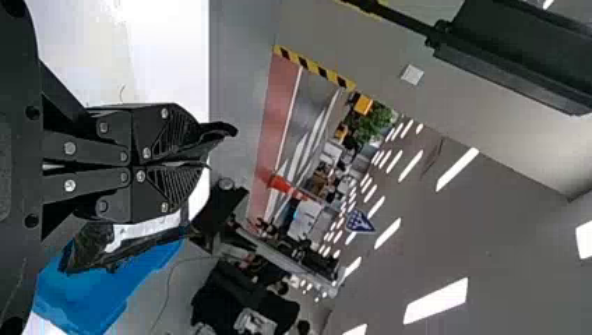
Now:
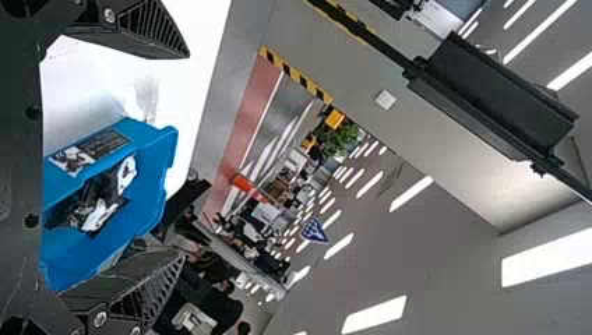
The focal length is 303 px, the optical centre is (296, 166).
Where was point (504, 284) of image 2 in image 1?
[582, 255]
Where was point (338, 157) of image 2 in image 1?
[374, 142]
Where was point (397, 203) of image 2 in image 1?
[442, 181]
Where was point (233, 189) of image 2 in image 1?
[273, 191]
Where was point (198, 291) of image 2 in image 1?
[254, 295]
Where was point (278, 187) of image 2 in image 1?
[318, 182]
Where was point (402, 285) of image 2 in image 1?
[461, 266]
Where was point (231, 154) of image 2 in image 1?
[264, 157]
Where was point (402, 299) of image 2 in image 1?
[464, 282]
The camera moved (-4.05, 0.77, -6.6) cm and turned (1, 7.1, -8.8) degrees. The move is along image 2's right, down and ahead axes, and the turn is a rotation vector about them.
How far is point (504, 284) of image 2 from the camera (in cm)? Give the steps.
Match in image 1: (582, 255)
Lens distortion: small
Corrected for the turn = (582, 255) rotated by (-1, -7.1, 8.8) degrees = (505, 288)
Parallax in y = 288 - 284 = 4 px, too small to triangulate
Estimated depth ≈ 223.4 cm
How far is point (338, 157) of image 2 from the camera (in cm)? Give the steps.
Match in image 1: (374, 142)
Lens distortion: small
Corrected for the turn = (374, 142) rotated by (-1, -7.1, 8.8) degrees = (337, 157)
Parallax in x = 337 - 338 = -1 px, too small to triangulate
Estimated depth ≈ 1197.9 cm
